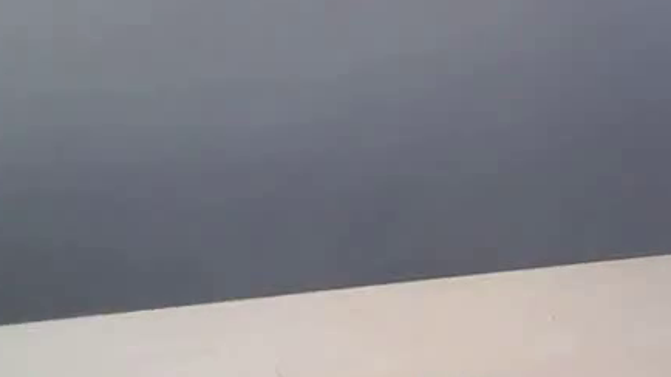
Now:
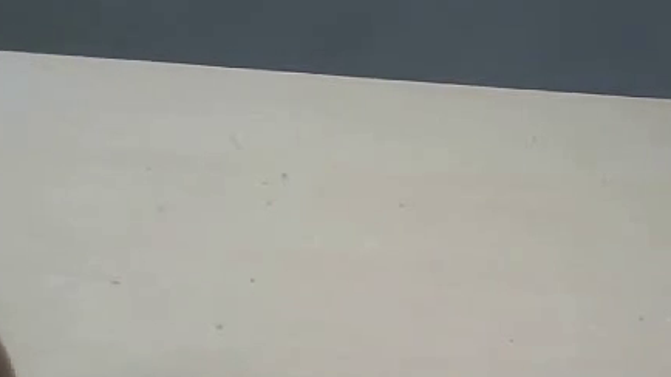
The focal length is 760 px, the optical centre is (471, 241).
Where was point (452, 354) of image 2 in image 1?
out of view
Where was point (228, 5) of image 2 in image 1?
[261, 226]
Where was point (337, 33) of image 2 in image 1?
[362, 232]
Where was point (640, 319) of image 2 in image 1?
out of view
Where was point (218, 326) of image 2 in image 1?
out of view
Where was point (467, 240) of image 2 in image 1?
out of view
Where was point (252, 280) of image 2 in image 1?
out of view
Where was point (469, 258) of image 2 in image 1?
out of view
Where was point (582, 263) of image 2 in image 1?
out of view
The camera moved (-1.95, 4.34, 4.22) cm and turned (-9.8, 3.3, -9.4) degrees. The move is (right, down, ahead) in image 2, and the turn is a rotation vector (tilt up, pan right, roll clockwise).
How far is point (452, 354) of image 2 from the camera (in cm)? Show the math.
Same point in image 1: out of view, so can't triangulate
Depth ≈ 39.6 cm
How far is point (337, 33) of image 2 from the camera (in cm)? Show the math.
Same point in image 1: (362, 232)
Lens distortion: small
Corrected for the turn = (362, 232) rotated by (9.8, -3.3, 9.4) degrees = (328, 78)
Parallax in y = 78 - 33 = 45 px
Pixels from centre = 78 - 241 = -163 px
Depth = (focal length · move down - pixels from centre · move ahead) / parallax = (760 · 4.34 - (-163) · 4.22) / 45 = (3298.4 - (-687.86)) / 45 = 3986.26 / 45 = 88.6 cm
